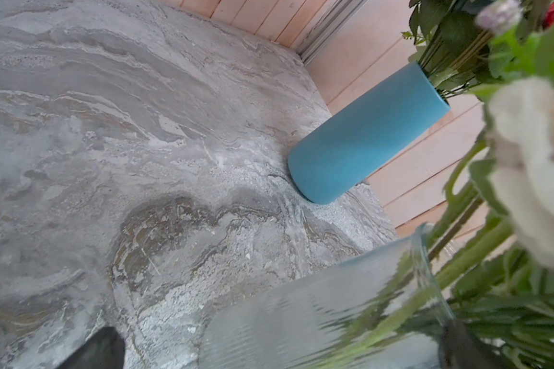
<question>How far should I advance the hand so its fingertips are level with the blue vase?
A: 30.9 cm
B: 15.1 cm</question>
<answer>A: 30.9 cm</answer>
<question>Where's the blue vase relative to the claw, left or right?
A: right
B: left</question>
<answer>A: right</answer>
